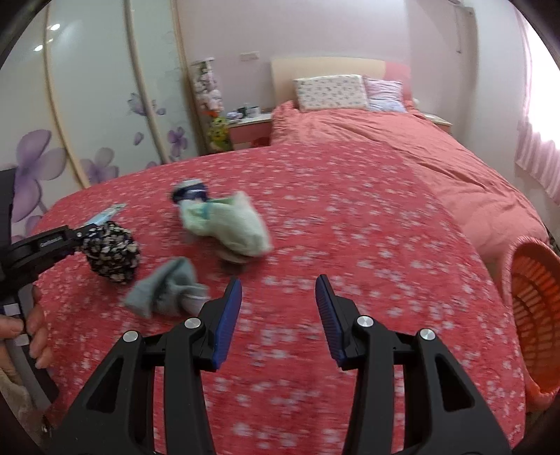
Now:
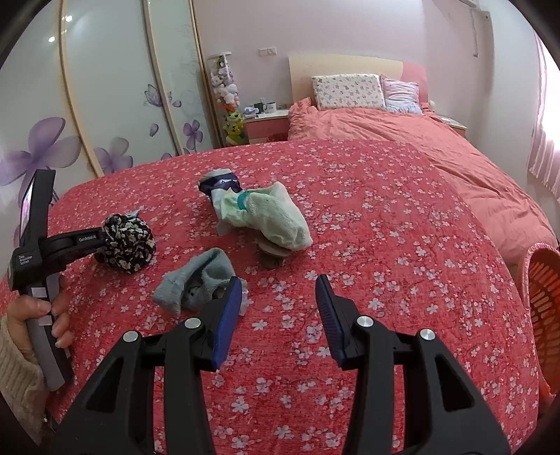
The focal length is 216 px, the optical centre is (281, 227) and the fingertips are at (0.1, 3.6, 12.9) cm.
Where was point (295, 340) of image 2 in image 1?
[252, 343]
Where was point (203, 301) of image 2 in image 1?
[170, 306]
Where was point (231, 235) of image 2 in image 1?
[199, 243]
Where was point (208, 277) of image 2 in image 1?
[172, 284]
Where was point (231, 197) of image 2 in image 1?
[195, 208]
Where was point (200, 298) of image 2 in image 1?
[168, 303]
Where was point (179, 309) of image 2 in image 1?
[149, 314]
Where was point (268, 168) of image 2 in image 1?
[239, 176]
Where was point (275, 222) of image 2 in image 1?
[232, 231]
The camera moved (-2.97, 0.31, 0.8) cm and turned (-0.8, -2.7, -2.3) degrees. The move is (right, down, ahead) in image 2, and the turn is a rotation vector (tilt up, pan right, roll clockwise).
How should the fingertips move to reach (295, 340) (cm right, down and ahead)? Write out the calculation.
In image 1: (252, 343)
Lens distortion: too large to triangulate
Depth: about 14.5 cm
Right of the camera: about 1.0 cm
Down from the camera: about 8.4 cm
Offset = (right, down, depth) - fingertips = (1.0, 8.4, 14.5) - (0.1, 3.6, 12.9) = (0.9, 4.8, 1.6) cm
Would closing now pinch that exact spot? no
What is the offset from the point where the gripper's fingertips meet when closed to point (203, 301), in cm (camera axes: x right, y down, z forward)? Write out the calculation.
In image 1: (170, 306)
Lens distortion: too large to triangulate
Depth: about 16.2 cm
Right of the camera: about -6.4 cm
Down from the camera: about 6.1 cm
Offset = (right, down, depth) - fingertips = (-6.4, 6.1, 16.2) - (0.1, 3.6, 12.9) = (-6.5, 2.5, 3.3) cm
Would closing now pinch that exact spot? no
